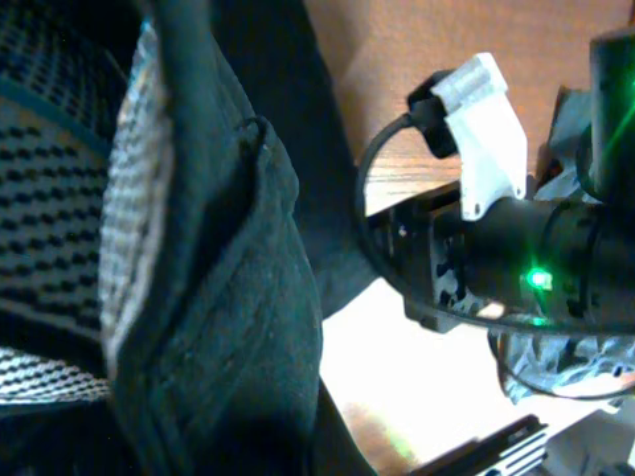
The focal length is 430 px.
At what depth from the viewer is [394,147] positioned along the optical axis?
0.321m

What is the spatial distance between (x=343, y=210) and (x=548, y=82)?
0.789 feet

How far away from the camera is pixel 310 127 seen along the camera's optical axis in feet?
0.909

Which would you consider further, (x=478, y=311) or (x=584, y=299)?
(x=478, y=311)

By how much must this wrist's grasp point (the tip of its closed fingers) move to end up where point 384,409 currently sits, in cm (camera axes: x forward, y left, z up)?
(30.9, -6.9, -12.6)

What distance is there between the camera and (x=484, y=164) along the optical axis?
22.3cm

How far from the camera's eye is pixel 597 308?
183 millimetres

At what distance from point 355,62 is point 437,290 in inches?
6.26

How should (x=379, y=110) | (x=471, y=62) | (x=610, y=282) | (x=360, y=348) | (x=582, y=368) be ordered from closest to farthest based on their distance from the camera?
(x=610, y=282)
(x=471, y=62)
(x=379, y=110)
(x=360, y=348)
(x=582, y=368)

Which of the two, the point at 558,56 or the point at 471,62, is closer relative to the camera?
the point at 471,62

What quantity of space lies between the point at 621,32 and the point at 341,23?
0.164 metres

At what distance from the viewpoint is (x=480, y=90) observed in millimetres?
220

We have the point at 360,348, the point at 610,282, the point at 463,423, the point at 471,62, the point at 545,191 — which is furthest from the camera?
the point at 463,423

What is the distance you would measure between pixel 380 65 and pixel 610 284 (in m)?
0.195

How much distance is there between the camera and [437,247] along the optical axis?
0.221 meters

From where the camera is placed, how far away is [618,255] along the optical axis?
0.573ft

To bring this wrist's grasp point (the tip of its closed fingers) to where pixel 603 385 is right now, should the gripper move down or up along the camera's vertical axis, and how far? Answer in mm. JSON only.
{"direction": "down", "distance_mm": 184}

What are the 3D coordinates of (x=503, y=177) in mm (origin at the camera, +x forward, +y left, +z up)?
(230, -96, 31)

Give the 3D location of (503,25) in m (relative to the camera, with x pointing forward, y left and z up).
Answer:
(0.348, -0.146, 0.168)

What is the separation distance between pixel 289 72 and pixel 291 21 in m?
0.028

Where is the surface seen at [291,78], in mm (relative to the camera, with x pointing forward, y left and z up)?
(263, 16, 98)

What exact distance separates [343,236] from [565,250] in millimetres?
146

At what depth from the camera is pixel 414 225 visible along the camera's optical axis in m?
0.234

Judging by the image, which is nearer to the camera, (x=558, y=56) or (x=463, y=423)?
(x=558, y=56)

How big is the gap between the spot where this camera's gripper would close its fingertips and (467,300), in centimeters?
16.8

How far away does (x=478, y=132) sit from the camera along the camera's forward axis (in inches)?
8.61
